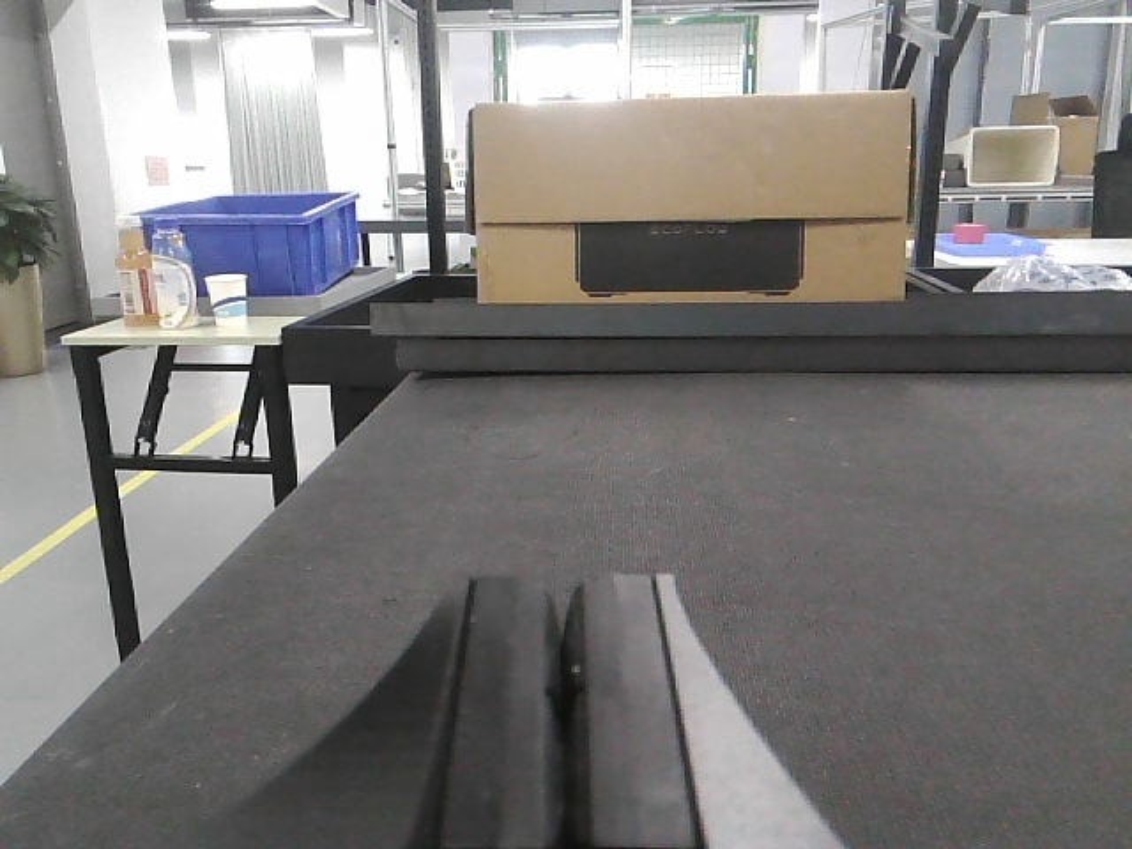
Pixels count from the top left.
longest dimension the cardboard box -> 0.48 m
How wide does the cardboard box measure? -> 0.22 m
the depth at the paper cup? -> 1.46 m
